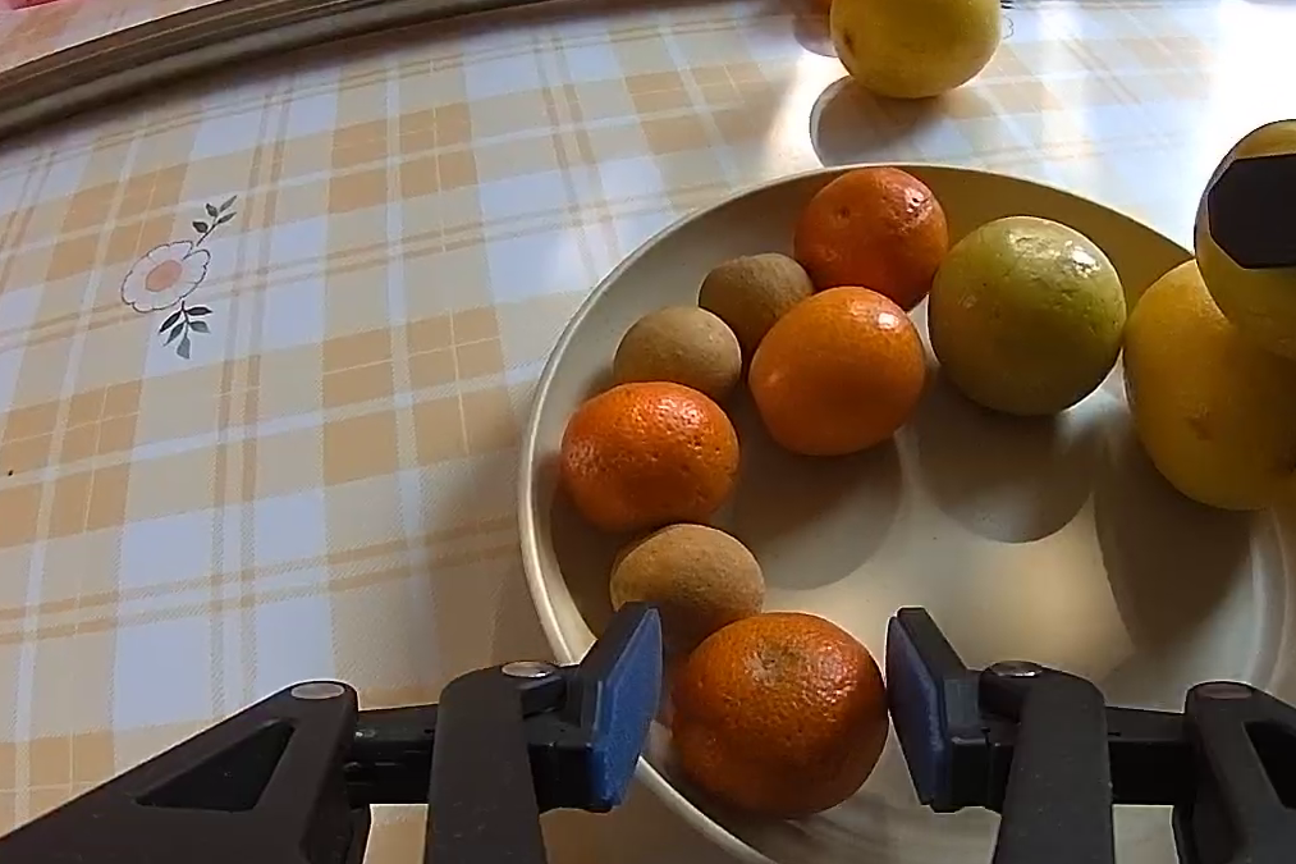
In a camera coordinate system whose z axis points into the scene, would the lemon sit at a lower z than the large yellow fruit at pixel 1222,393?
no
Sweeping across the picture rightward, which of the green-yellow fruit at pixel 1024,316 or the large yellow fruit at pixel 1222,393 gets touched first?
the green-yellow fruit
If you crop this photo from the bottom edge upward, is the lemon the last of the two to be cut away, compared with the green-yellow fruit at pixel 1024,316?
yes
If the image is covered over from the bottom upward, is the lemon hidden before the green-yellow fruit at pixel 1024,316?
no
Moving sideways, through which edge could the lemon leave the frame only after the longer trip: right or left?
left
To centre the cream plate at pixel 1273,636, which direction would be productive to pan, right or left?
right
